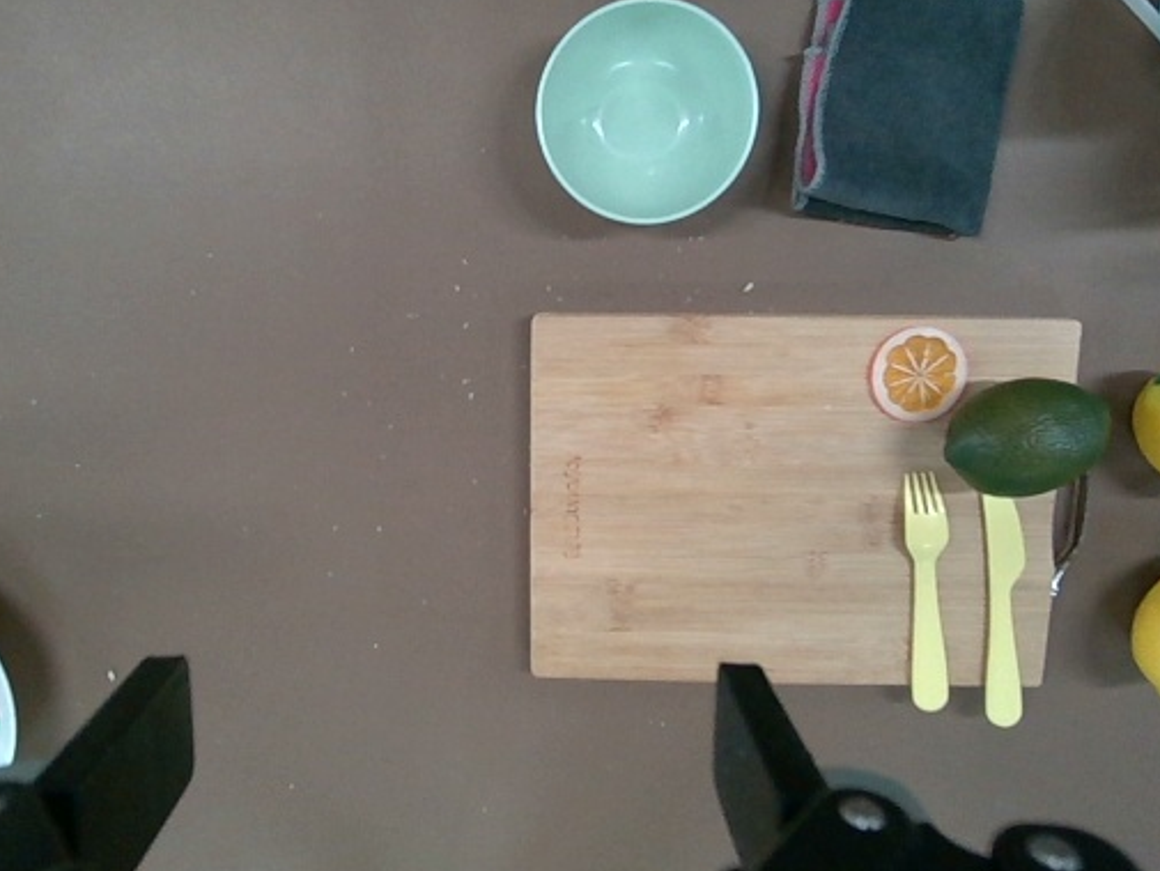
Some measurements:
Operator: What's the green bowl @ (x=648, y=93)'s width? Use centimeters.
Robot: 11.8 centimeters
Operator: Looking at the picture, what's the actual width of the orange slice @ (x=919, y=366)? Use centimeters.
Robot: 5.6 centimeters
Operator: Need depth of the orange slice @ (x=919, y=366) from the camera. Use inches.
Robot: 20.8 inches
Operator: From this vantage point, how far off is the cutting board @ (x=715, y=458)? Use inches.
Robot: 21.6 inches
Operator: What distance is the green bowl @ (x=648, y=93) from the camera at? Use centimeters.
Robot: 51.5 centimeters
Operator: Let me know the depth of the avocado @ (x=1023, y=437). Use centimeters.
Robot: 48.1 centimeters
